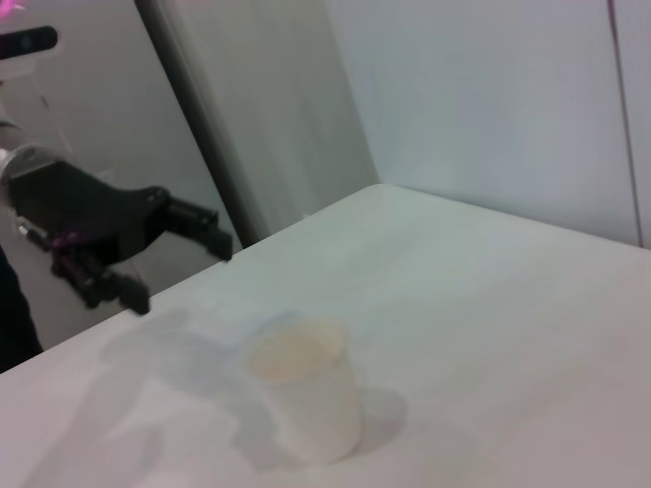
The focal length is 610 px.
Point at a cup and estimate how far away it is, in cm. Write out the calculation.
Pixel: (306, 391)
Edges: (262, 403), (354, 375)
Apparent size = √((354 − 262)² + (403 − 375)²) = 96 px
Physical size ≈ 6.5 cm
Distance from the camera = focal length × physical size / apparent size = 610 × 6.5 / 96 = 41.3 cm
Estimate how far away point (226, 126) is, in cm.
165.3
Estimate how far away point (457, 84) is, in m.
0.672
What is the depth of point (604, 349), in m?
0.454
